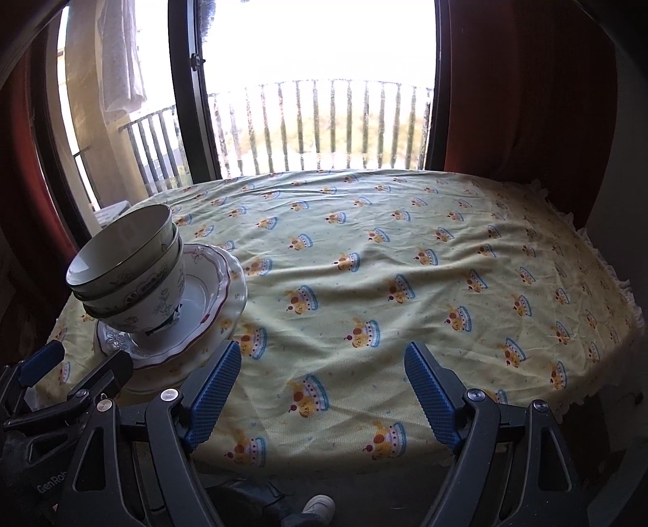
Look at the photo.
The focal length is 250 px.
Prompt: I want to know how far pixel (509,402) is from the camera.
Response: 17.5 cm.

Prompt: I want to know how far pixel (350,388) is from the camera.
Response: 21.0 cm.

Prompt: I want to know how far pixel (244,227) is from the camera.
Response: 40.2 cm.

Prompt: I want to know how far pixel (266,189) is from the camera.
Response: 51.2 cm.

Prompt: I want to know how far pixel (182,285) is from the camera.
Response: 21.3 cm.

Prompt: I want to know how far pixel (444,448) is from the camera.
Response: 16.1 cm.

